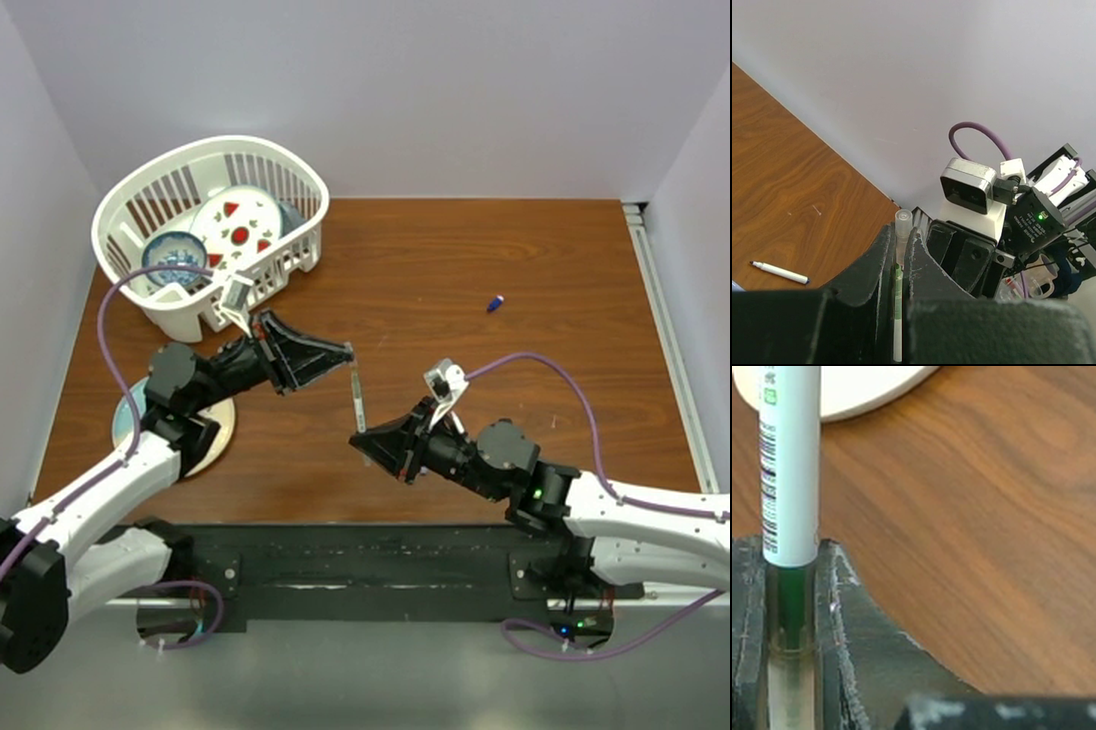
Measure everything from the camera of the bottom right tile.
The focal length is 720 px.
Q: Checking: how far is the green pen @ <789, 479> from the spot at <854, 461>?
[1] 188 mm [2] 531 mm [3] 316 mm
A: [3] 316 mm
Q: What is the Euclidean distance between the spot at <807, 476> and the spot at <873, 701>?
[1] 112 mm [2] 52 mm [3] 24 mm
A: [2] 52 mm
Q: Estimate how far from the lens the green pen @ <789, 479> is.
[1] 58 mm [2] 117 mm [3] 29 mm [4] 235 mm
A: [2] 117 mm
